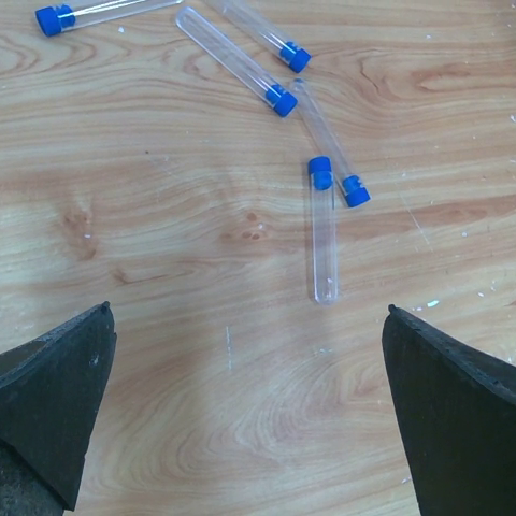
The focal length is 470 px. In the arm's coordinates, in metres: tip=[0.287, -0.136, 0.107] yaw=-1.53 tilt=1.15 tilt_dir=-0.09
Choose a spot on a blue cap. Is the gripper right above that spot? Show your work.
Blue cap: pixel (319, 163)
Spot straight below the gripper: (196, 337)
Offset right in the image ~ 0.064 m
Offset up in the image ~ 0.100 m
Image right, in the arm's axes = (cos(yaw), sin(yaw)) = (cos(-1.53), sin(-1.53)) = (0.041, -0.999)
Image up, in the arm's axes = (-sin(yaw), cos(yaw)) = (0.999, 0.041)
Move = offset right * image right + offset up * image up = 0.064 * (0.041, -0.999) + 0.100 * (0.999, 0.041) = (0.103, -0.060) m
New position = tip + move = (0.287, -0.136) + (0.103, -0.060) = (0.390, -0.196) m
Distance to move = sqrt(0.103**2 + (-0.060)**2) = 0.119 m
Lined up (within 0.02 m)? 0.119 >= 0.02, so no
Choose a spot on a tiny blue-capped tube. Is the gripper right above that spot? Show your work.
Tiny blue-capped tube: pixel (192, 24)
Spot straight below the gripper: (196, 337)
Offset right in the image ~ -0.012 m
Offset up in the image ~ 0.181 m
Image right, in the arm's axes = (cos(yaw), sin(yaw)) = (cos(-1.53), sin(-1.53)) = (0.041, -0.999)
Image up, in the arm's axes = (-sin(yaw), cos(yaw)) = (0.999, 0.041)
Move = offset right * image right + offset up * image up = -0.012 * (0.041, -0.999) + 0.181 * (0.999, 0.041) = (0.180, 0.019) m
New position = tip + move = (0.287, -0.136) + (0.180, 0.019) = (0.467, -0.117) m
Distance to move = sqrt(0.180**2 + 0.019**2) = 0.181 m
Lined up (within 0.02 m)? 0.181 >= 0.02, so no
